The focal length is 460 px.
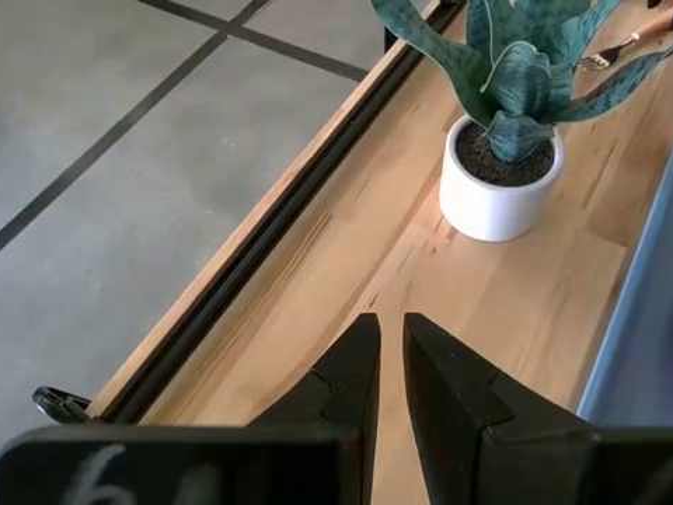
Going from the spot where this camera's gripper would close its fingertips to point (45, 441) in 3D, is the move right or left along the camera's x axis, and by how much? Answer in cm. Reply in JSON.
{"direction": "left", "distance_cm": 3.7}

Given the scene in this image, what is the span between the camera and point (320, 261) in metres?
0.42

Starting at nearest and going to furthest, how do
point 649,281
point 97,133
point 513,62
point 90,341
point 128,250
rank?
point 513,62, point 649,281, point 90,341, point 128,250, point 97,133

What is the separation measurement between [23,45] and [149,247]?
141.1 centimetres

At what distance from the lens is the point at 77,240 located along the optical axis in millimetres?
1539

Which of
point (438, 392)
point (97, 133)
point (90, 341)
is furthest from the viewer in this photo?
point (97, 133)

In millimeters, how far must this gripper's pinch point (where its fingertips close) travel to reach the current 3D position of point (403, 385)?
261

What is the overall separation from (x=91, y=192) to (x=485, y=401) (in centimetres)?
182.4

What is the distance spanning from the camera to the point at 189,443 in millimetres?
35

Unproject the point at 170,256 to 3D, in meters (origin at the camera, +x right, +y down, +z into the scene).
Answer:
(-0.529, 0.011, 1.469)

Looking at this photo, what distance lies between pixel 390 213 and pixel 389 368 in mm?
149

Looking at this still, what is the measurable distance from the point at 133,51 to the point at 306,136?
982 mm

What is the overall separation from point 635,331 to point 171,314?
0.38m

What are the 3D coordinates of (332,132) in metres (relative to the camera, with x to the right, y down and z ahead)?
(-0.003, -0.124, 0.473)

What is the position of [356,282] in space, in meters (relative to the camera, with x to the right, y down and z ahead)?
(0.018, 0.027, 0.403)

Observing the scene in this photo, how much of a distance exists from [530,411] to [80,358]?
150.8 centimetres

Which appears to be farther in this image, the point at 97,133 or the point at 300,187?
the point at 97,133

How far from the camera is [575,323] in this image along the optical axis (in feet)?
1.19

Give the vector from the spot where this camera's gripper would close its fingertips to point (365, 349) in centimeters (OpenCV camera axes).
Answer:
(-0.9, -0.2, -2.6)

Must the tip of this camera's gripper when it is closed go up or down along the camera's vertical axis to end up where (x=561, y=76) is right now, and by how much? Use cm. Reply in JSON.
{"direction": "up", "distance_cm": 11.9}

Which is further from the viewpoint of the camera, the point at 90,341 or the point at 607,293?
the point at 90,341

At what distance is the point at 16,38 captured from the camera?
7.109ft

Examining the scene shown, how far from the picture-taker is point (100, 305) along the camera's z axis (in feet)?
4.62

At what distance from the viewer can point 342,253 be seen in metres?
0.42

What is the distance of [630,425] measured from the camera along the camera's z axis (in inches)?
12.53

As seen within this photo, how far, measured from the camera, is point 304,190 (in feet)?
1.47
